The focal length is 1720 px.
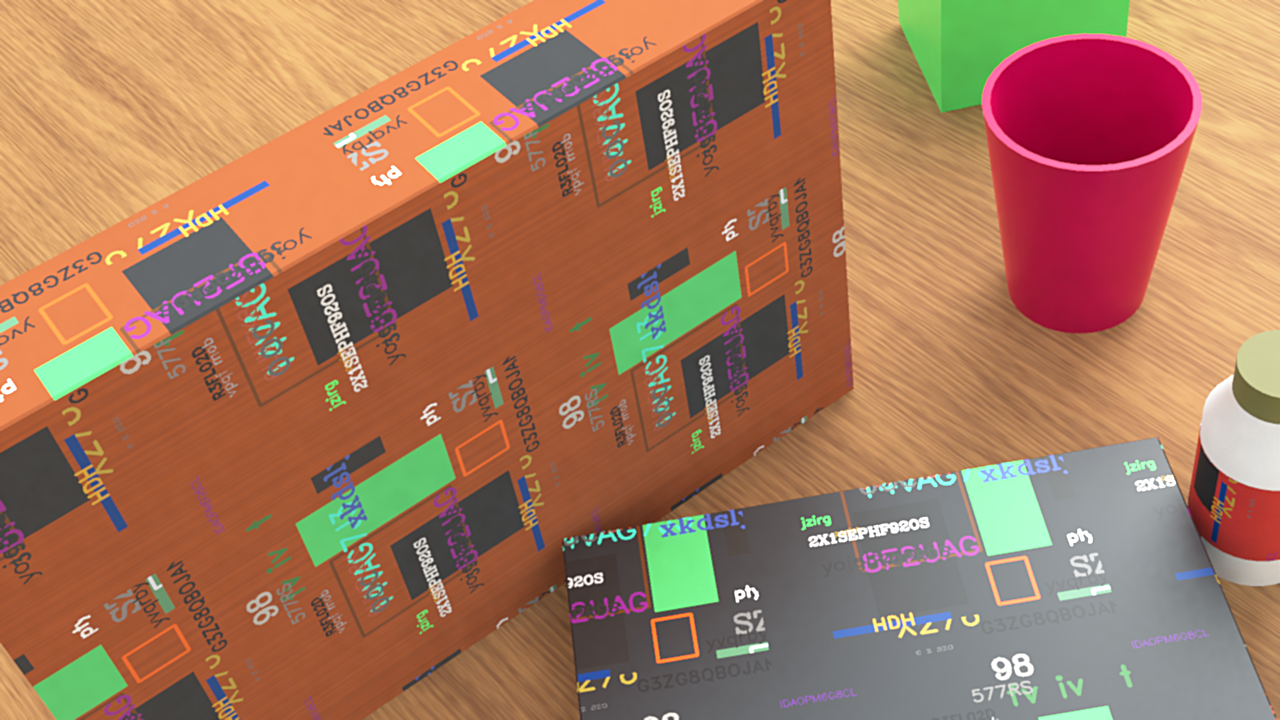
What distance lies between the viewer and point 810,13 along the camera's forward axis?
1.811 feet

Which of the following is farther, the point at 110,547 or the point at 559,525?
the point at 559,525

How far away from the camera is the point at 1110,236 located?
0.649m

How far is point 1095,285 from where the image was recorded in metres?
0.673

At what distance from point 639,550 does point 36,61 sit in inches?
19.77

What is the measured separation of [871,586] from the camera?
1.957ft

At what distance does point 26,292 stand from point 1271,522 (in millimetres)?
406

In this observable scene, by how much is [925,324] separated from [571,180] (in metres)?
0.235

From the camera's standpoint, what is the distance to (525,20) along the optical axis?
0.543m

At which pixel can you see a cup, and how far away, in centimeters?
(1086, 212), 63.8 centimeters

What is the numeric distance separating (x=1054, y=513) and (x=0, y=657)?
0.400 m

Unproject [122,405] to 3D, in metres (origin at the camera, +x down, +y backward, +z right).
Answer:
(0.013, -0.472, -0.142)

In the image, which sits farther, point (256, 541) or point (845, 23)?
point (845, 23)

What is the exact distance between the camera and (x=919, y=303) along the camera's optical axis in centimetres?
72.2

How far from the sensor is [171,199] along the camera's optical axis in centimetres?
50.6

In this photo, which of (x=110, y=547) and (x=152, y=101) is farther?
(x=152, y=101)

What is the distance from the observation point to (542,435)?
59.0 centimetres

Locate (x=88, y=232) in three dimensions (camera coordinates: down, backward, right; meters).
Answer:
(-0.061, -0.824, -0.265)
